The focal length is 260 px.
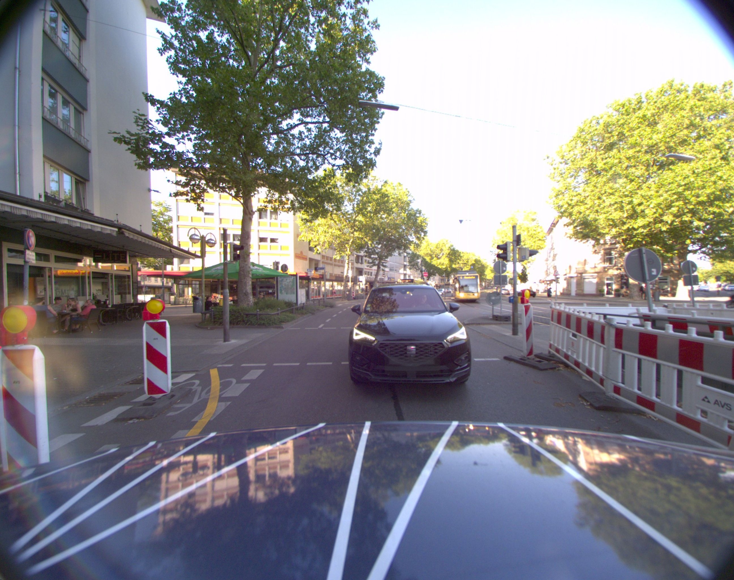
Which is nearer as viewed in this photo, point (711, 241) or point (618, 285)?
point (711, 241)

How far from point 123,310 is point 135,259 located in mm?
4783

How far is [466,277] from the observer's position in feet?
89.6

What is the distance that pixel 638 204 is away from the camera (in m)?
24.7

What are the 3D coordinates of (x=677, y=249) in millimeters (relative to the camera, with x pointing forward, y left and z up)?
(31569, -37890, 5265)

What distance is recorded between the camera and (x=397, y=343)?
3315 mm

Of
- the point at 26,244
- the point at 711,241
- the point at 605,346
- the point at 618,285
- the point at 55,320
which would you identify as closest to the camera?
the point at 605,346

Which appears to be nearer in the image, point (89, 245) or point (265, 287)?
point (89, 245)

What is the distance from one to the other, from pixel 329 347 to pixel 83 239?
10.6 meters

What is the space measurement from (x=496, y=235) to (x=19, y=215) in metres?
70.5

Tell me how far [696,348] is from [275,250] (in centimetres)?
3313

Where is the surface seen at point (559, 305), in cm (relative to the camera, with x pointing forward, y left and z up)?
(2185, -1619, -105)

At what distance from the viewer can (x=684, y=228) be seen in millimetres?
26250

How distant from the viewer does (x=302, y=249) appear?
34722 millimetres

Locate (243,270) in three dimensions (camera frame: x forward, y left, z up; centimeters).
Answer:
(1199, 583, 105)

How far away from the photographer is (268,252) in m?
31.3

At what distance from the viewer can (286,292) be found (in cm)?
1653

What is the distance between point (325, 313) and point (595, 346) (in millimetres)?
14352

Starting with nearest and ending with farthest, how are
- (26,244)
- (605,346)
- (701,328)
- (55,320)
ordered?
(605,346) < (701,328) < (26,244) < (55,320)

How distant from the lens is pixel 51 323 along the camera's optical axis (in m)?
8.19

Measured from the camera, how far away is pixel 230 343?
808 centimetres

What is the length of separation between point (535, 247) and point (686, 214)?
25.7m

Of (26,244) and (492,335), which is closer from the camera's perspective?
(26,244)
